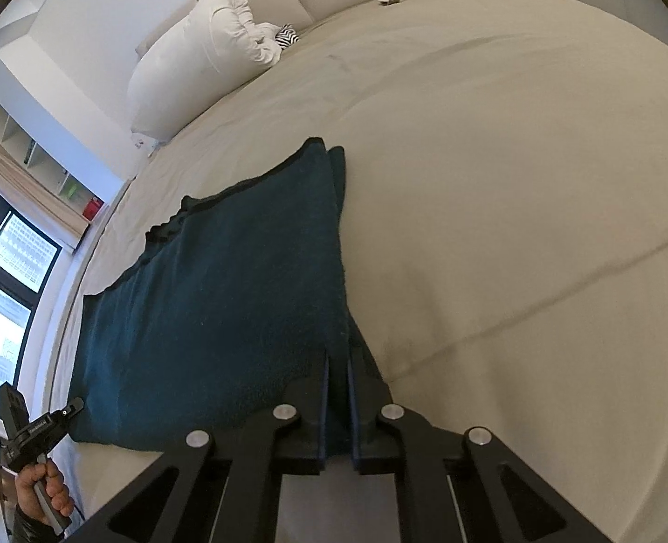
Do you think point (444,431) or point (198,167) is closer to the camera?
point (444,431)
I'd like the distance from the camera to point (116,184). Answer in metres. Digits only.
1.57
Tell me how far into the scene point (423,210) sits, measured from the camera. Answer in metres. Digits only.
0.17
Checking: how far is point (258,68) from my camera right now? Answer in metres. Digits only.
0.82
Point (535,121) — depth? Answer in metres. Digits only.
0.16
